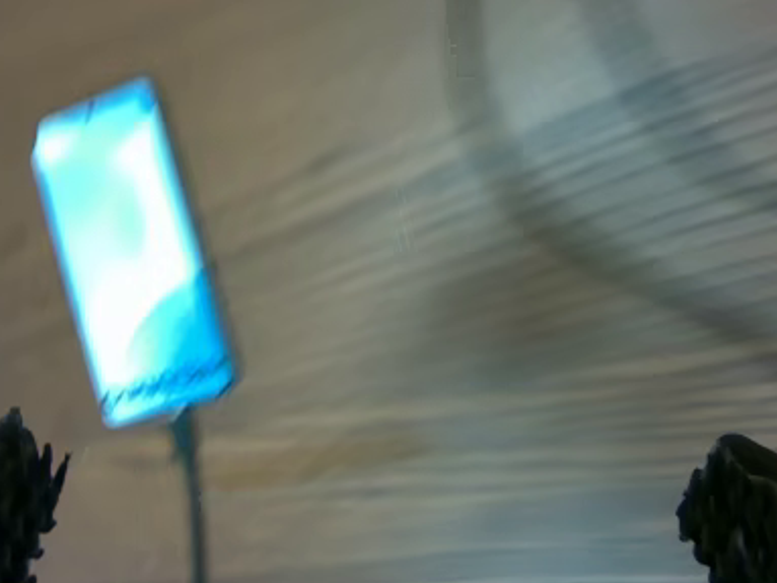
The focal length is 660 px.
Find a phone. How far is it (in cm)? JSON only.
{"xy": [134, 271], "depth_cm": 32.2}
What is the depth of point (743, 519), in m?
0.086
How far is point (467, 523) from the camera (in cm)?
29.8
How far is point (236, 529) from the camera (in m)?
0.324
